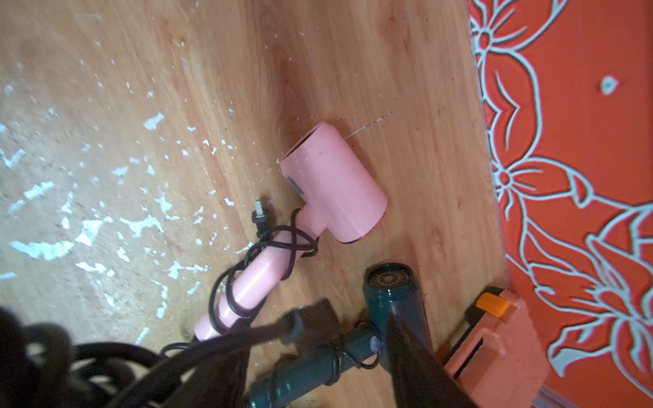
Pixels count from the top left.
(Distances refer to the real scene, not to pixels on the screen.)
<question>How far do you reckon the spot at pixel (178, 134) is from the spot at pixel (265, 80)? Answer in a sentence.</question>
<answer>The Euclidean distance from the spot at pixel (178, 134) to the spot at pixel (265, 80) measures 11.0 cm.</answer>
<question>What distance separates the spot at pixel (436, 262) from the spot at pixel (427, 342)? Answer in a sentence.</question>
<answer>The spot at pixel (427, 342) lies at a distance from the spot at pixel (436, 262) of about 13.1 cm.</answer>
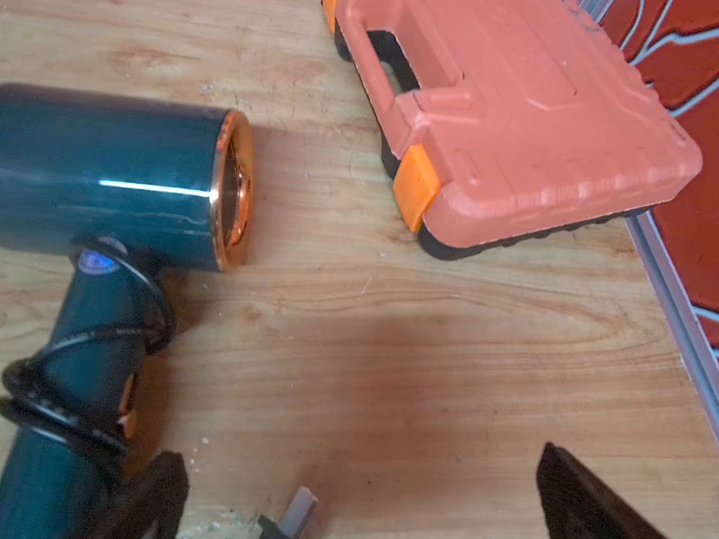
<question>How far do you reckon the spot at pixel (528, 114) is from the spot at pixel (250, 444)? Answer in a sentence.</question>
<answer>The Euclidean distance from the spot at pixel (528, 114) to the spot at pixel (250, 444) measures 22.9 cm.</answer>
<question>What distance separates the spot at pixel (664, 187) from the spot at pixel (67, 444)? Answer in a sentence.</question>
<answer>The spot at pixel (67, 444) lies at a distance from the spot at pixel (664, 187) of about 32.9 cm.</answer>
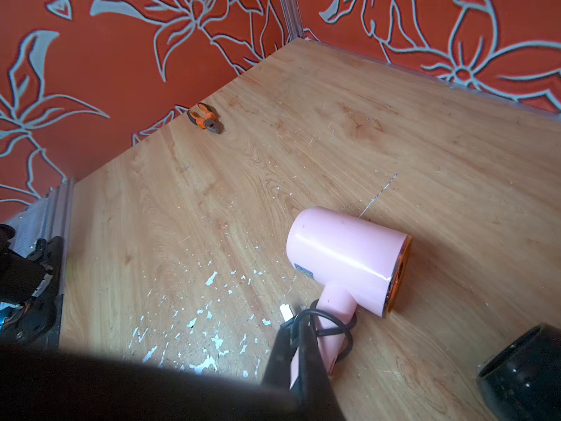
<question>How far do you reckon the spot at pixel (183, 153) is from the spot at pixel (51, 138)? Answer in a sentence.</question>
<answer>The Euclidean distance from the spot at pixel (183, 153) to the spot at pixel (51, 138) measures 33.3 cm.</answer>
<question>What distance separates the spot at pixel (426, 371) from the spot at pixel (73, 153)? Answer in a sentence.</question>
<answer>The spot at pixel (73, 153) lies at a distance from the spot at pixel (426, 371) of about 82.1 cm.</answer>
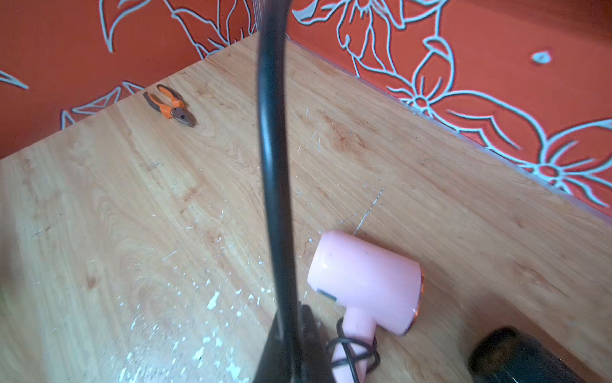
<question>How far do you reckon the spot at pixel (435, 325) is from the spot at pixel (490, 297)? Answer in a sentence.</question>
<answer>The Euclidean distance from the spot at pixel (435, 325) to the spot at pixel (490, 297) measures 7.3 cm.</answer>
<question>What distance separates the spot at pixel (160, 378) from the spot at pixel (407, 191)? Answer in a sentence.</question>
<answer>The spot at pixel (407, 191) lies at a distance from the spot at pixel (160, 378) of about 38.9 cm.</answer>
